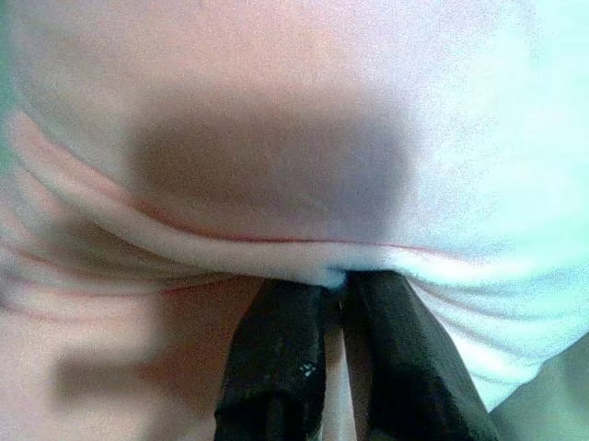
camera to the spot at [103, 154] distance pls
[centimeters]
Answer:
About 8 centimeters.
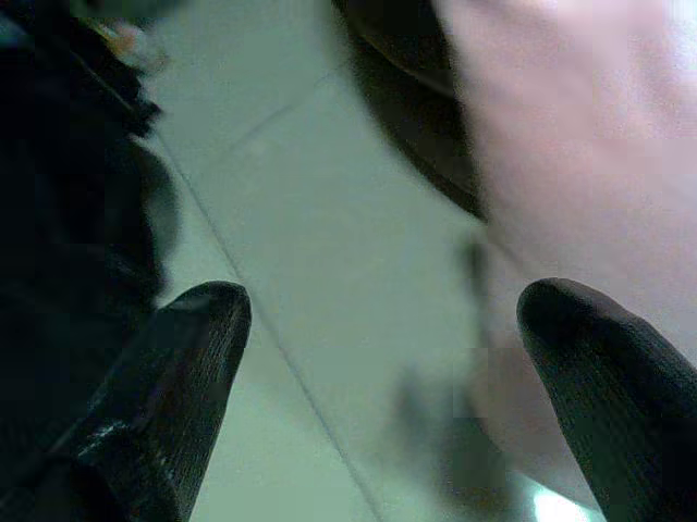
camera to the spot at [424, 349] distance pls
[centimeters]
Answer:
About 47 centimeters.
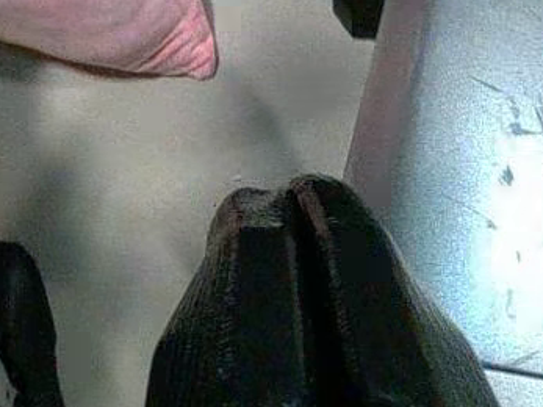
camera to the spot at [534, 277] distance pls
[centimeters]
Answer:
About 10 centimeters.
